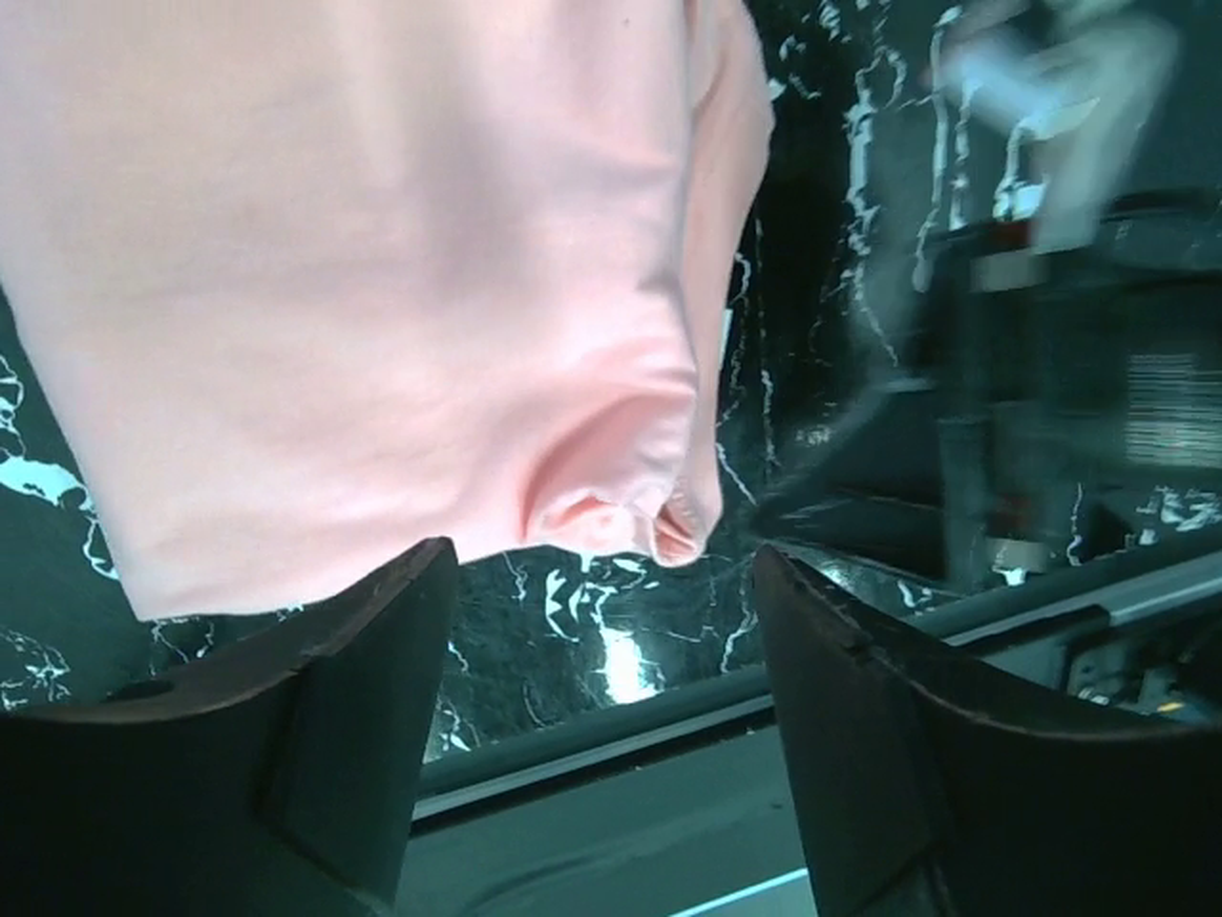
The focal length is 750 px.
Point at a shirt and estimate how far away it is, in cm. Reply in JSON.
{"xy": [382, 249], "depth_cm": 21.5}
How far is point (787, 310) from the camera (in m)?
0.30
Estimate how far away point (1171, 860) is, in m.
0.04
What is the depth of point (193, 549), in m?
0.24
